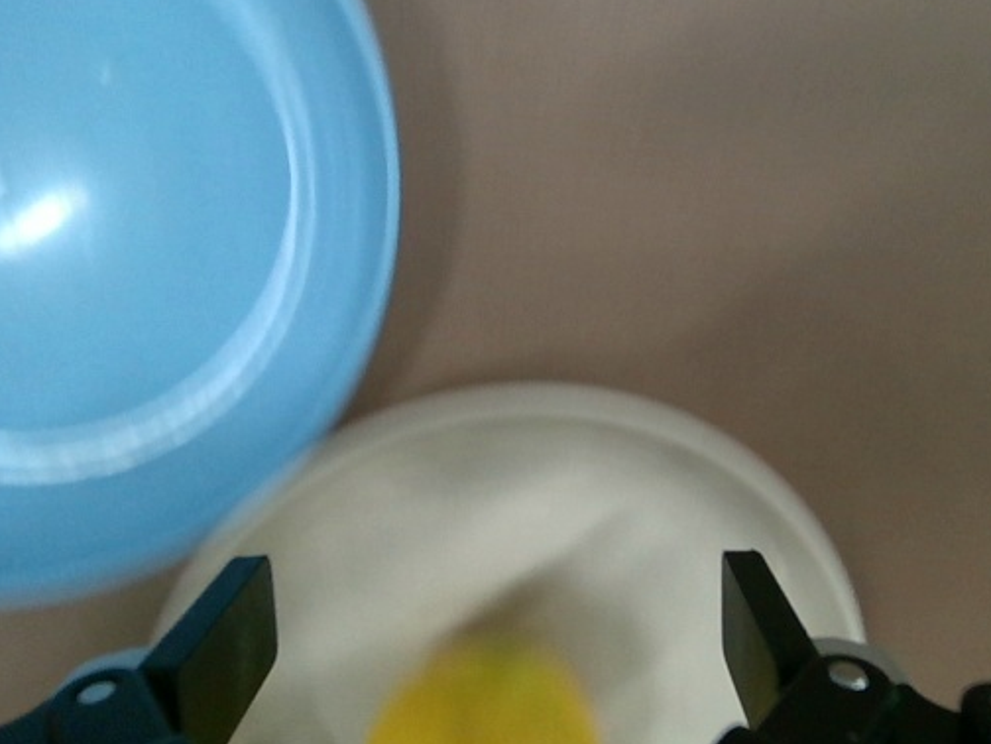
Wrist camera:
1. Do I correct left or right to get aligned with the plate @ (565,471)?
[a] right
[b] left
[a]
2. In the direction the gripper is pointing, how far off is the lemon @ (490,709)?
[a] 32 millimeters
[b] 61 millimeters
[a]
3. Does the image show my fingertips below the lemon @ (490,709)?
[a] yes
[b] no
[b]
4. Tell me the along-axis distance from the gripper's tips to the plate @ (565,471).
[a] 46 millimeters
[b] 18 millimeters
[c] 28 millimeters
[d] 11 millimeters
[a]
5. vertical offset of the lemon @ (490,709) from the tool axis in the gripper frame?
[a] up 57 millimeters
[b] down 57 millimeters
[b]
